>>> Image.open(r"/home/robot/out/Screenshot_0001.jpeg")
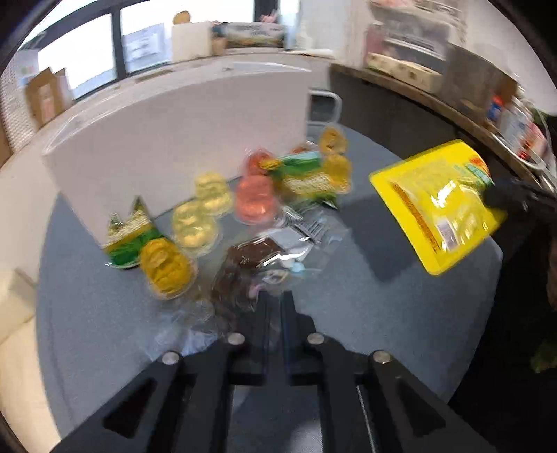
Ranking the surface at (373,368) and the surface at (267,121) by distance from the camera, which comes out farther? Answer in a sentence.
Of the surface at (373,368) and the surface at (267,121), the more distant from the viewpoint is the surface at (267,121).
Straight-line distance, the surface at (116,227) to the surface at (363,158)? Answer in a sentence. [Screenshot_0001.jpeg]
The surface at (363,158) lies at a distance from the surface at (116,227) of about 32.5 centimeters.
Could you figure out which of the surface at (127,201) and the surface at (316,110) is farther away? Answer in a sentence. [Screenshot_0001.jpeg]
From the camera's viewpoint, the farther of the surface at (127,201) and the surface at (316,110) is the surface at (316,110).
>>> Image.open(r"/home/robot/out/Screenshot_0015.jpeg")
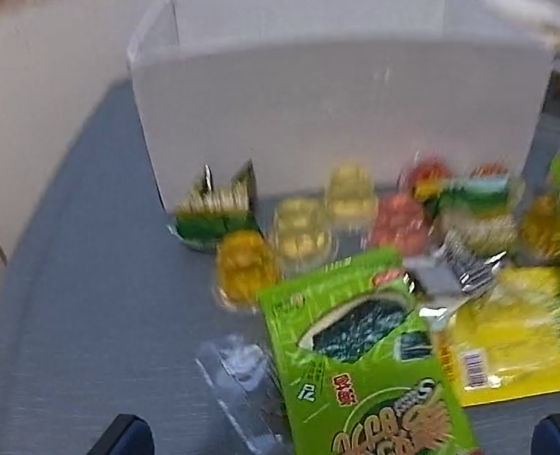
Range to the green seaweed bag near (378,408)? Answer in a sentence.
In this image, the depth of the green seaweed bag near (378,408) is roughly 17.4 centimeters.
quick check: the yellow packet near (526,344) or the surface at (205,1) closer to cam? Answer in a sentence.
In the comparison between the yellow packet near (526,344) and the surface at (205,1), the closer to the camera is the yellow packet near (526,344).
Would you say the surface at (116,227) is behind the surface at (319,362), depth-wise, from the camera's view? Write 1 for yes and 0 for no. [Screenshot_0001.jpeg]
1
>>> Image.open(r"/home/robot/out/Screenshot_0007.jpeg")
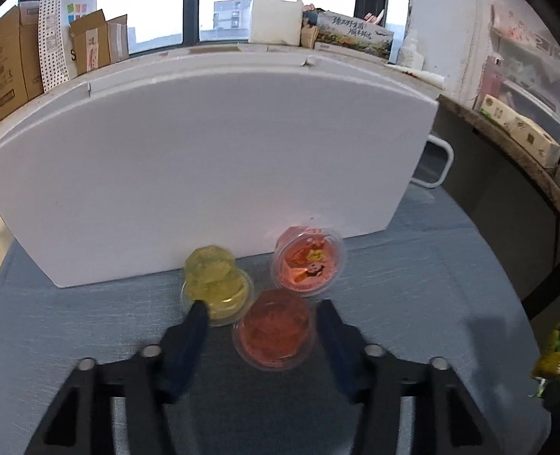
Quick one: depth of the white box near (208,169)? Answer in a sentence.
From the lens, the white box near (208,169) is about 10.4 centimeters away.
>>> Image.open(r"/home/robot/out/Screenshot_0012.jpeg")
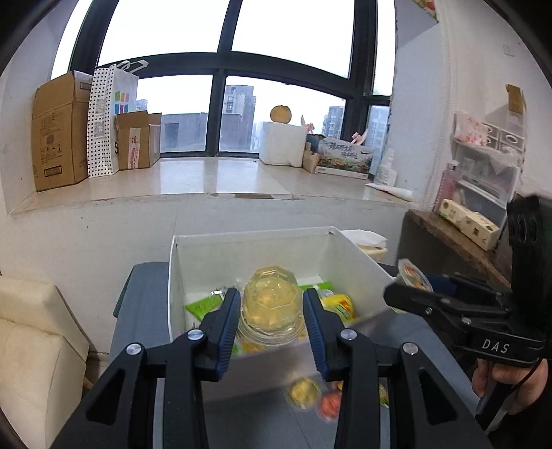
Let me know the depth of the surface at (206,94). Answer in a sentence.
The picture puts the surface at (206,94) at a depth of 76.7 centimeters.
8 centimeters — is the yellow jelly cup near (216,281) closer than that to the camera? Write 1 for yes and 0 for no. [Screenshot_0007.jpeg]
0
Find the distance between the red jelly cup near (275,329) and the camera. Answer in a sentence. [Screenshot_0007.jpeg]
The distance between the lens and the red jelly cup near (275,329) is 10.7 centimeters.
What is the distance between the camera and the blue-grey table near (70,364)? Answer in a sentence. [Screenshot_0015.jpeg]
From the lens, the blue-grey table near (70,364) is about 23.8 centimeters away.
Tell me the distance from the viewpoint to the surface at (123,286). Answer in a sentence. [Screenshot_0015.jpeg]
The estimated depth of the surface at (123,286) from the camera is 27.9 centimeters.
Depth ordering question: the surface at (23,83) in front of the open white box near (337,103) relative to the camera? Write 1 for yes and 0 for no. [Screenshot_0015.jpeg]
0
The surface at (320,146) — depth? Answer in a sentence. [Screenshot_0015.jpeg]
In camera coordinates, the surface at (320,146) has a depth of 30.6 centimeters.
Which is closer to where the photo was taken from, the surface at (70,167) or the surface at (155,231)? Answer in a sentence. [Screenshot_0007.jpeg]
Comparing how far the surface at (70,167) and the surface at (155,231) are from the camera, the nearer is the surface at (70,167).
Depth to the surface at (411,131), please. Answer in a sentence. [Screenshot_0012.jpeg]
Seen from the camera, the surface at (411,131) lies at a depth of 64.3 centimeters.
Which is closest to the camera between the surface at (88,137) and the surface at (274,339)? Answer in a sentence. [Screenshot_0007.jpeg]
When the surface at (88,137) and the surface at (274,339) are compared by distance to the camera, the closer is the surface at (88,137).
